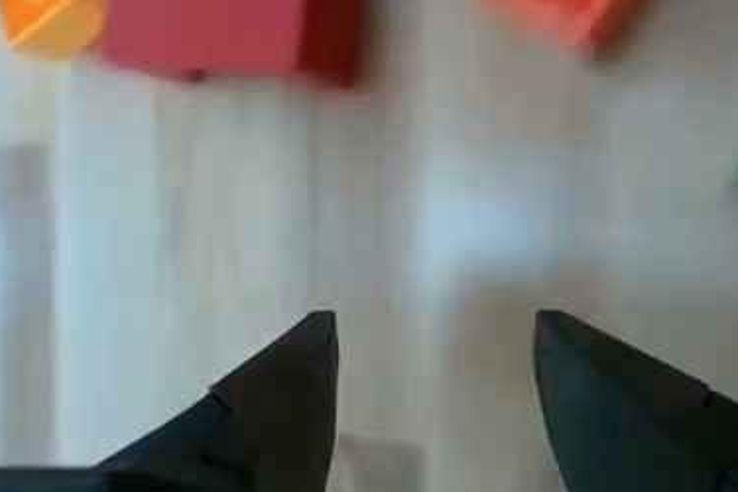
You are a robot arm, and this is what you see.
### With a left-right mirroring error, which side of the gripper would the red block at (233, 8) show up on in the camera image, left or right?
right

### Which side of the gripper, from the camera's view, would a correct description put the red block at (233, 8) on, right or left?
left

